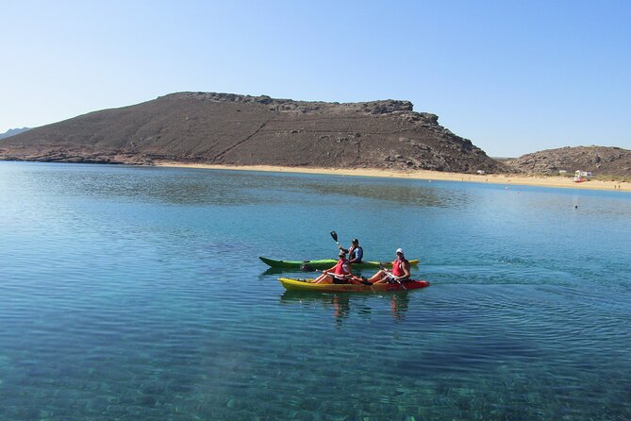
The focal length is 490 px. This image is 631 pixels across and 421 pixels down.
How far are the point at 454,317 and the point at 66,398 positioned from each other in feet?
36.6

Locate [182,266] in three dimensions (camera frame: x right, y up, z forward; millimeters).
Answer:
(-5717, -2412, 21109)

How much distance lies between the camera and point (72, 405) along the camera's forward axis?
949cm

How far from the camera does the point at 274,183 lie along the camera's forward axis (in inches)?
3120

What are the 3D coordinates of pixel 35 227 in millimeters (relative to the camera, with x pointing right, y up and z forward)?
(-16632, -980, 29156)

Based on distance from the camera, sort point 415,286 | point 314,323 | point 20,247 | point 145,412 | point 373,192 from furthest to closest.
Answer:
point 373,192, point 20,247, point 415,286, point 314,323, point 145,412

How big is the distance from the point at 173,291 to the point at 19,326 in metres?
5.04

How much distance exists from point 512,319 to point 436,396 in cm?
671

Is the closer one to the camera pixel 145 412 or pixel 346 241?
pixel 145 412

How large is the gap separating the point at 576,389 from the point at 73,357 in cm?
1157

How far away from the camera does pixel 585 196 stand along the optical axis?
7956 cm

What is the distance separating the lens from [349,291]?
18.3m

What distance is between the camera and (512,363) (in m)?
12.2

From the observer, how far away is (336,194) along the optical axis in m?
61.8

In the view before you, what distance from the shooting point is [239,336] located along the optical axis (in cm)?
1322

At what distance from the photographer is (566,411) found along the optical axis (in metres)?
10.1

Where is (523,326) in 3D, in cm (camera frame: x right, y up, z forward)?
(643, -358, 1523)

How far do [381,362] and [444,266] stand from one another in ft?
40.8

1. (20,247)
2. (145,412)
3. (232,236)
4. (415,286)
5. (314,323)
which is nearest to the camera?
(145,412)

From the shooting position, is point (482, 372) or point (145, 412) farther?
point (482, 372)

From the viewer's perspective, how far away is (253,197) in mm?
53062

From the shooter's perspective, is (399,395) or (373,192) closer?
(399,395)

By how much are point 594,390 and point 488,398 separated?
2.68 m
